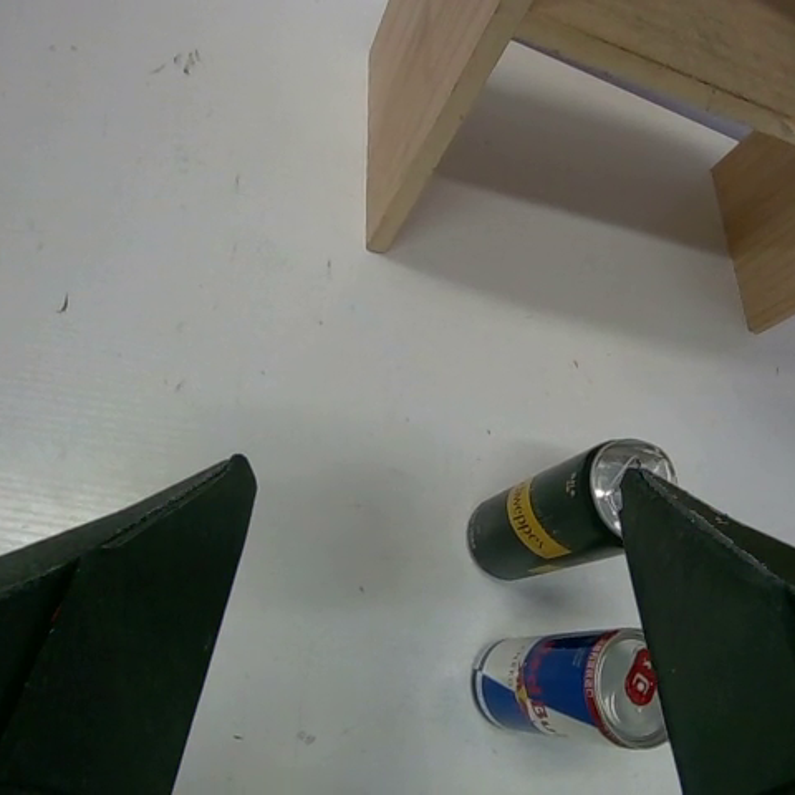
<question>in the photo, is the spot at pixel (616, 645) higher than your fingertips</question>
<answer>no</answer>
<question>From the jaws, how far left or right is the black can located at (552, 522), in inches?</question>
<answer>right 2.1</answer>
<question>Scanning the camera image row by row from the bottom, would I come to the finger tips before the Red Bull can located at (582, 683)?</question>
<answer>no</answer>
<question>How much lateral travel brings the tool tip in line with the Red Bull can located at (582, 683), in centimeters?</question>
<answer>right 6.2</answer>
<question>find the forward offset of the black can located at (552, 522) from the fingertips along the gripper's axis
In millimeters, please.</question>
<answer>84</answer>
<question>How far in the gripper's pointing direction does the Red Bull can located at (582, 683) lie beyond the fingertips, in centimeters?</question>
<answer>0.8</answer>
